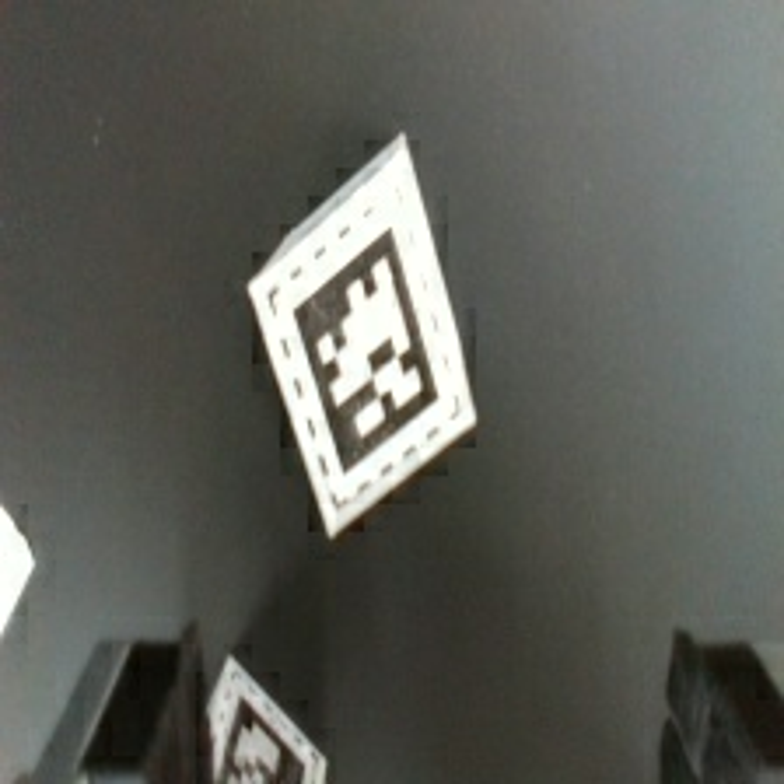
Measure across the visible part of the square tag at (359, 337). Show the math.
Real span ≈ 3.2 cm
Edges: (273, 362), (448, 312)
Apparent span = √((448 − 273)² + (362 − 312)²) = 182 px
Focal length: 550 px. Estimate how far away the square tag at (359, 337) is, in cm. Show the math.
Distance from the camera = focal length × real span ÷ apparent span = 550 × 3.2 ÷ 182 = 9.7 cm
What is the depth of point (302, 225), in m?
0.121
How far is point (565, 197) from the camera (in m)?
0.125
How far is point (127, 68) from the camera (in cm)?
12.2
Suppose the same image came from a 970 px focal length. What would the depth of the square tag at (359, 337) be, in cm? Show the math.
Distance from the camera = focal length × real span ÷ apparent span = 970 × 3.2 ÷ 182 = 17.1 cm
